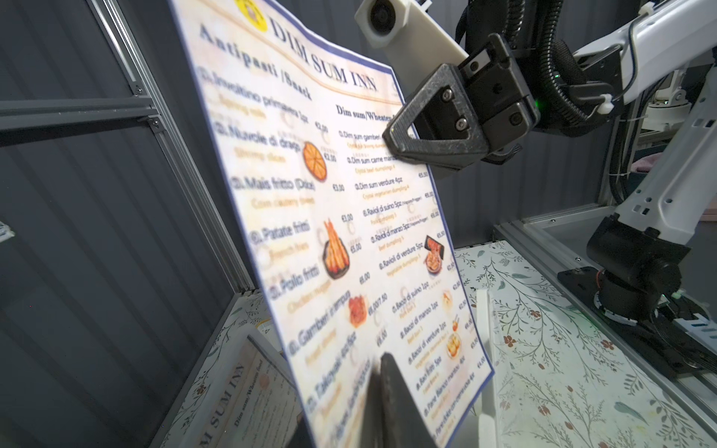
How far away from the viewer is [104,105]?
1.351ft

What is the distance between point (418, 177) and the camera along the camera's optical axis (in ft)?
0.53

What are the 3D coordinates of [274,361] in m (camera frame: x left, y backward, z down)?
(0.093, -0.276, 0.143)

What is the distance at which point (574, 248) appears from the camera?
1.838 feet

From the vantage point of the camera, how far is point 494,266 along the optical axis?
1.830ft

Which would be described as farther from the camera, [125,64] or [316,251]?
[125,64]

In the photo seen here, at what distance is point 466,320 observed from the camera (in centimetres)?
15.8

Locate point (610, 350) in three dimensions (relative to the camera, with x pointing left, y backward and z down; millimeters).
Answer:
(-367, -364, 173)

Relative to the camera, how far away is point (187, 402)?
43.8 centimetres

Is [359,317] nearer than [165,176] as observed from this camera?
Yes

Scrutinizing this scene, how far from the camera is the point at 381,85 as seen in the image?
0.15m

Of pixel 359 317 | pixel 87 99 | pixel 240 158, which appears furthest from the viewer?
pixel 87 99

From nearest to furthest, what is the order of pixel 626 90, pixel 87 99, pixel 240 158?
pixel 240 158, pixel 626 90, pixel 87 99

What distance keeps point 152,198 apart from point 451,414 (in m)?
0.61

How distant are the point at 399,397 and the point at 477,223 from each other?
68.5 centimetres

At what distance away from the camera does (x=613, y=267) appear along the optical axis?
36.1cm

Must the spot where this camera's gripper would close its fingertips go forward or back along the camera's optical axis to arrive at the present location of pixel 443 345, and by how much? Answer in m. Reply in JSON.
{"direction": "forward", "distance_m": 0.039}

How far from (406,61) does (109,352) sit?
54.2 centimetres

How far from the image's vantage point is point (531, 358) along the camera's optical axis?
378 mm

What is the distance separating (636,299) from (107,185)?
0.84m

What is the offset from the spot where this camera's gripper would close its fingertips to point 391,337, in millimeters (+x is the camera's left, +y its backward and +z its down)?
(-14, -11, -5)

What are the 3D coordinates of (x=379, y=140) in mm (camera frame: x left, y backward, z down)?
(-12, -143, -44)

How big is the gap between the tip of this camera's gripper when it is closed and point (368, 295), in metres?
0.02

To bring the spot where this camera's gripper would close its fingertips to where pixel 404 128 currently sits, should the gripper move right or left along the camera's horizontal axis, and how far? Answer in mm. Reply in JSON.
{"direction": "right", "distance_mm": 28}

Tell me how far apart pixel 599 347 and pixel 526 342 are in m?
0.09

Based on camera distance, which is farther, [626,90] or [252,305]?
[252,305]

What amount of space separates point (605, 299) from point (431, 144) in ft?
1.49
